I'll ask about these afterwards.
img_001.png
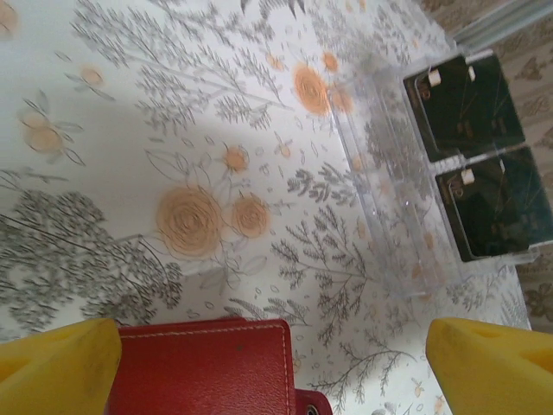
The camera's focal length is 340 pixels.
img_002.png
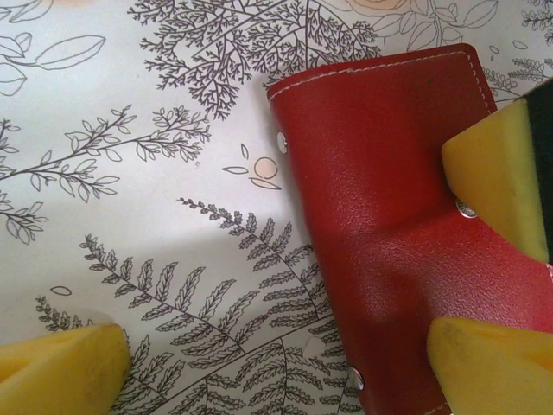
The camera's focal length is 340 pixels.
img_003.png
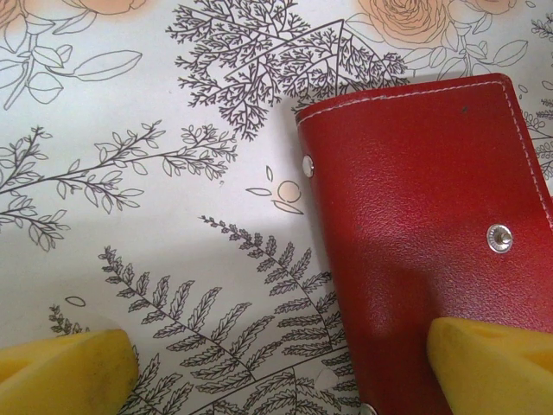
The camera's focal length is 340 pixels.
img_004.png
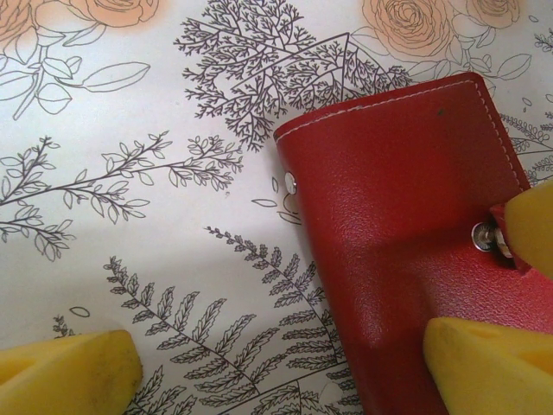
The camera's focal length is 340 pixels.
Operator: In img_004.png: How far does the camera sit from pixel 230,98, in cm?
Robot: It's roughly 11.0cm from the lens.
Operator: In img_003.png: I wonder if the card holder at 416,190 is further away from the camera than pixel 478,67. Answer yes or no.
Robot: no
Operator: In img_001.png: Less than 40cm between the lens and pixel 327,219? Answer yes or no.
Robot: yes
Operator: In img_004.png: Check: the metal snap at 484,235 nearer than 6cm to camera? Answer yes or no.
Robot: no
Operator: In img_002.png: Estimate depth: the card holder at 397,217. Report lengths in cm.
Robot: Approximately 9.6cm.
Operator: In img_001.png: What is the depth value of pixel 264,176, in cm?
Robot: 23.3cm, roughly.
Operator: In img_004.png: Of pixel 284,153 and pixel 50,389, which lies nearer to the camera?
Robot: That would be pixel 50,389.
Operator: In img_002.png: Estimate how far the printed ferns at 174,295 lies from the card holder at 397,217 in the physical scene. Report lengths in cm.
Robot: ~6.9cm
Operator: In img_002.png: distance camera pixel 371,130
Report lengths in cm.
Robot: Pixel 371,130 sits about 9.8cm away.
